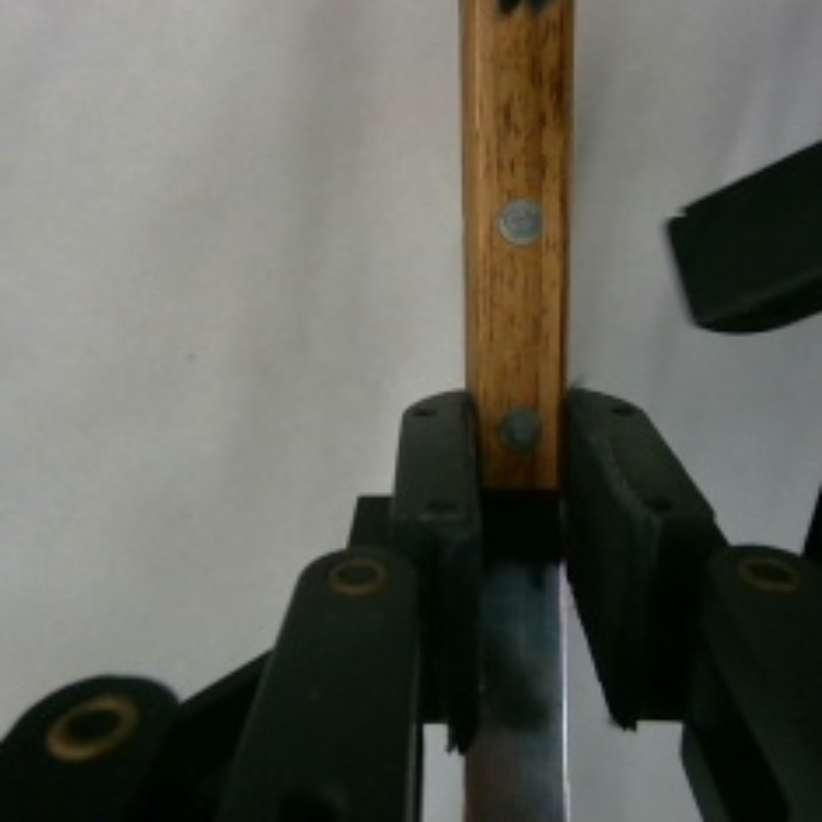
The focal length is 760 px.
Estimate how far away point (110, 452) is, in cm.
16.0
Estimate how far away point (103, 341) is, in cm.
16.2
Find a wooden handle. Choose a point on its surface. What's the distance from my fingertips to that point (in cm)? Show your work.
Where the fingertips would meet: pixel (519, 453), depth ≈ 11.4 cm
Wooden handle: pixel (512, 43), depth ≈ 8.5 cm
Forward = object depth - fingertip depth = 8.5 - 11.4 = -2.9 cm
Right of the fingertips ≈ -0.3 cm
Down from the fingertips ≈ -4.8 cm
Total distance = √(forward² + right² + down²) = √((-2.9)² + (-0.3)² + (-4.8)²) = 5.6 cm
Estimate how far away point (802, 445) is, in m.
0.174
